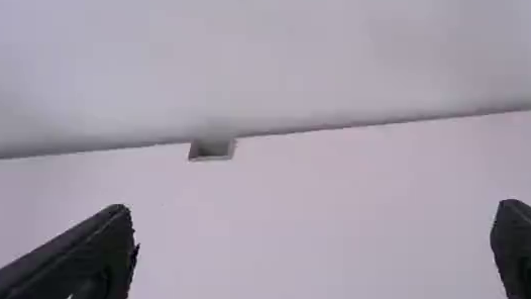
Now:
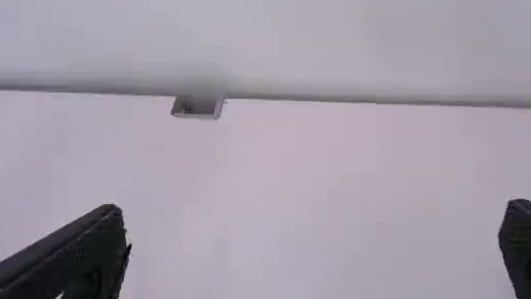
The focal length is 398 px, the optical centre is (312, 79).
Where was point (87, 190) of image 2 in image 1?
hidden
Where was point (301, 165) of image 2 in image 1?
[312, 192]
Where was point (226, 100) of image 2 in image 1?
[236, 140]
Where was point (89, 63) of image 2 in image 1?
[109, 122]
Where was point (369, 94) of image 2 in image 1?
[370, 117]
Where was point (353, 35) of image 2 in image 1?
[344, 65]
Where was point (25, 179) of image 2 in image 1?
hidden
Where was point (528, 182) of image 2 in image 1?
[529, 181]
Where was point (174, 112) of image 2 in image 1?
[190, 157]
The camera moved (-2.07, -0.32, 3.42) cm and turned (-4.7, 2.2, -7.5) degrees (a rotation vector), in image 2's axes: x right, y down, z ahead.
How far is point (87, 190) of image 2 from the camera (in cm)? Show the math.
In image 1: hidden, so can't triangulate
Depth by eye ≈ 45.0 cm
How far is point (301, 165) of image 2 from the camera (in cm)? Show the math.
In image 1: (312, 192)
Lens distortion: small
Corrected for the turn = (312, 192) rotated by (4.7, -2.2, 7.5) degrees = (285, 156)
Parallax in x = 285 - 301 = -16 px
Pixels from centre = 285 - 312 = -27 px
Depth = (focal length × move right - pixels from centre × move ahead) / parallax = (398 × (-2.07) - (-27) × 3.42) / (-16) = (-823.86 - (-92.34)) / (-16) = -731.52 / (-16) = 45.7 cm
